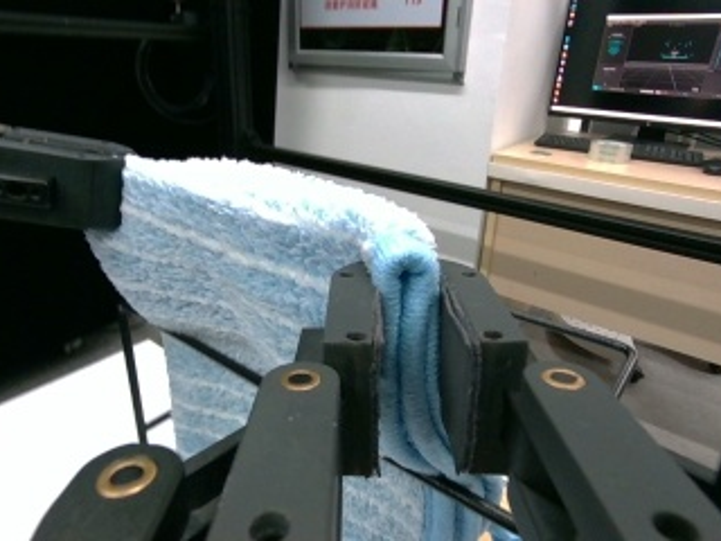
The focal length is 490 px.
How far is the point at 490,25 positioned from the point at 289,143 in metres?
0.80

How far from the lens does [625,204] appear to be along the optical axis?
1151 millimetres

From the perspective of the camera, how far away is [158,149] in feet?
4.84

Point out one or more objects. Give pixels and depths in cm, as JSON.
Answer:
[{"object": "doubled cloth", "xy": [257, 260], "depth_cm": 12.6}]

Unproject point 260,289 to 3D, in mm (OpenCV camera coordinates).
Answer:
(-27, 5, 132)

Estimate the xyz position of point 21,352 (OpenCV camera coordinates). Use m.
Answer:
(-1.020, 0.248, 1.465)

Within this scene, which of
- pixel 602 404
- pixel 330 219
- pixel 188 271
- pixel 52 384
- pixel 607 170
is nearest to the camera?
pixel 602 404

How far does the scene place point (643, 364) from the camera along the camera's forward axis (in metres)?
1.72

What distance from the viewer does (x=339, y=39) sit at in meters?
1.50

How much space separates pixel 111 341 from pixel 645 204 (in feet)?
5.45

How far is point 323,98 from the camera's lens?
1606 millimetres

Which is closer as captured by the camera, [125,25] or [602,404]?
[602,404]

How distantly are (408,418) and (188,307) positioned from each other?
0.340 feet

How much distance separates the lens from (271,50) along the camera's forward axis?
1448 millimetres

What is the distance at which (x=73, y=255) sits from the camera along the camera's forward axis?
1.49 meters

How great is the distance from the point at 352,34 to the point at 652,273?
3.506 ft

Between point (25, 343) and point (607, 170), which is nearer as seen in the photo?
point (607, 170)

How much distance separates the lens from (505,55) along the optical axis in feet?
4.10
